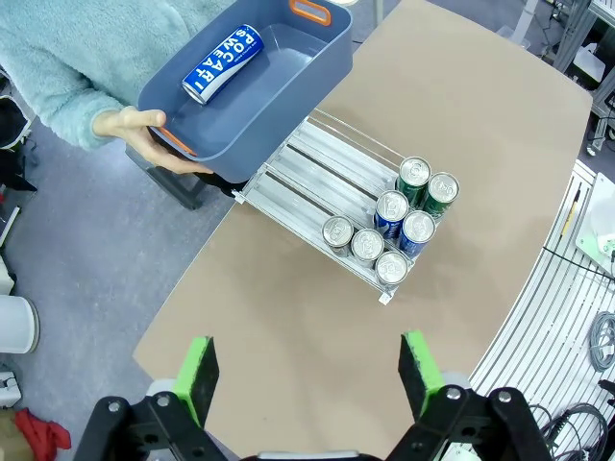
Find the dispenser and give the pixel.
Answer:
(317, 183)

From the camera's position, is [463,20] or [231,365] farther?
[463,20]

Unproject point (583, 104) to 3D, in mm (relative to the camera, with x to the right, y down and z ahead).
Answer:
(713, -335, 646)

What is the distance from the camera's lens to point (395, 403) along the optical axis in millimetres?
588

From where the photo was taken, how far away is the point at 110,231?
1809 millimetres

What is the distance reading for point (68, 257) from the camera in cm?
181.7

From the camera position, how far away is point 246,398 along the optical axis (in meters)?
0.635

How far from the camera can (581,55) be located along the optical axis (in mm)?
1315

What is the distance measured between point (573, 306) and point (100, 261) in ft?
7.157

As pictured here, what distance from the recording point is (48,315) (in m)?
1.747

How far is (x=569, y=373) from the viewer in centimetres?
63.7

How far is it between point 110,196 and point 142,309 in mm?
738

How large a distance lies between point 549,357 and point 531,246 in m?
0.310

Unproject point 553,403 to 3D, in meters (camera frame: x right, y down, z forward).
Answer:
(0.604, 0.422, 0.626)

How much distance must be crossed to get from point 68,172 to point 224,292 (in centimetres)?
206.1

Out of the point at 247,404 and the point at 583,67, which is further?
the point at 583,67

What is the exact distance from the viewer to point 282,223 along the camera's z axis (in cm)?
69.9
